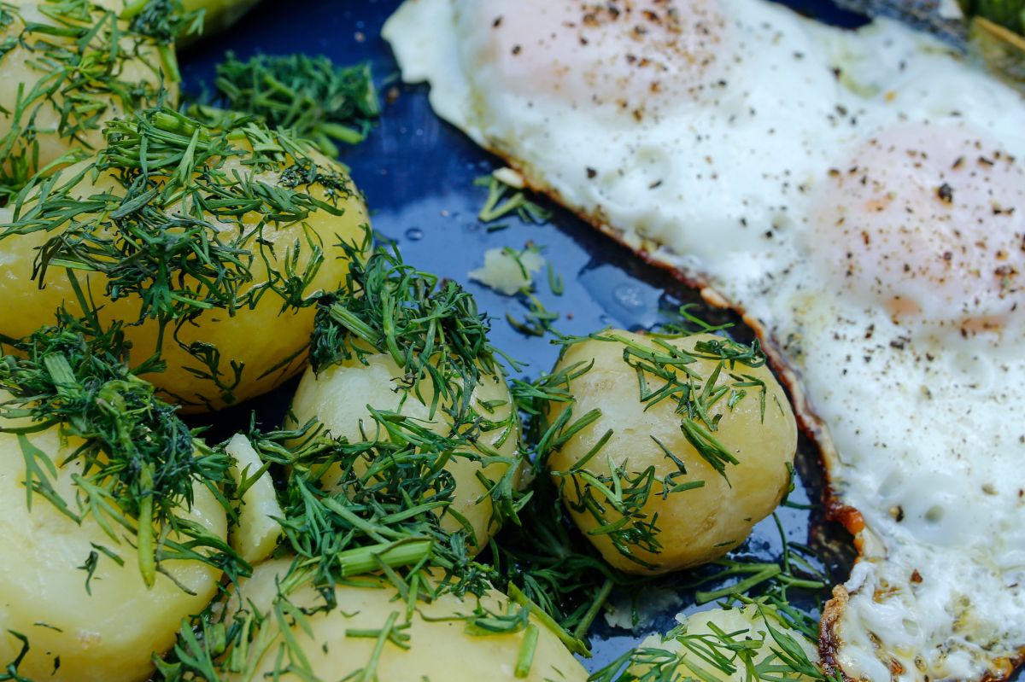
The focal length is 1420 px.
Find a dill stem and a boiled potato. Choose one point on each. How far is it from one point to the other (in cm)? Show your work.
Dill stem: pixel (147, 528), depth ~ 21.8 cm
Boiled potato: pixel (666, 451), depth ~ 24.4 cm
Offset in the image plane ~ 8.3 cm
Depth offset = 24.4 - 21.8 = 2.6 cm
Straight-line distance = sqrt(offset in the image plane**2 + depth offset**2) = sqrt(8.3**2 + 2.6**2) = 8.7 cm
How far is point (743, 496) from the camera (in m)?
0.25
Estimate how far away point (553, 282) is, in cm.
31.0
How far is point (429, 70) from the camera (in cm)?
33.8
